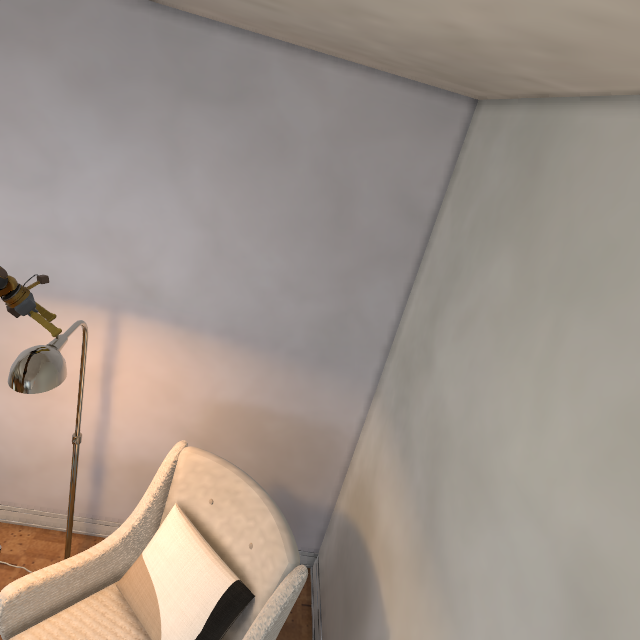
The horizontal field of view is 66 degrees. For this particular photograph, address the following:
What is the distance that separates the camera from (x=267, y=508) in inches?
66.40

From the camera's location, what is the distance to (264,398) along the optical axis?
227.8cm

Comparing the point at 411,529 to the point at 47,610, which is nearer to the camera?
the point at 411,529

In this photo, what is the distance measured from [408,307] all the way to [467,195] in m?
0.550

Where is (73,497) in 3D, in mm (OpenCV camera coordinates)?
(-1030, 742, 2051)

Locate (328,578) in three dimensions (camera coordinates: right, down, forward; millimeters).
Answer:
(41, 1254, 2381)

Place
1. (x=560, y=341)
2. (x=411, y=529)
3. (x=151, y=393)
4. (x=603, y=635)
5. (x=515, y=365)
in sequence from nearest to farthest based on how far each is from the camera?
(x=603, y=635)
(x=560, y=341)
(x=515, y=365)
(x=411, y=529)
(x=151, y=393)

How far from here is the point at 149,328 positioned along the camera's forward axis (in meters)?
2.112

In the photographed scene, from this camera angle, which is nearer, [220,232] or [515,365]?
[515,365]

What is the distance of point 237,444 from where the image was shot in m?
2.375

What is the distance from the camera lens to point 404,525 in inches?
63.82

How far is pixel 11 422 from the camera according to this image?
89.36 inches

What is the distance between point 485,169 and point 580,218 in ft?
2.018

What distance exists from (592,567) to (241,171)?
162.2 centimetres

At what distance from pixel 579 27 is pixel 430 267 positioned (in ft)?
4.203

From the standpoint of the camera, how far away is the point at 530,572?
0.966 meters

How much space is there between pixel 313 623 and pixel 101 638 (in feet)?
3.630

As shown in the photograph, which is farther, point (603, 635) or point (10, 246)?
point (10, 246)

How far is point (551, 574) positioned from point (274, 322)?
144.4cm

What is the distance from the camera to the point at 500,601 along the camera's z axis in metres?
1.038

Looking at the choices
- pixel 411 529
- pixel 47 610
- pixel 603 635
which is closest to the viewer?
pixel 603 635

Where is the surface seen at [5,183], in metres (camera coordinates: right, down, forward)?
(-1.185, -0.514, 1.850)

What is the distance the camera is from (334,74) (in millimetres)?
1751
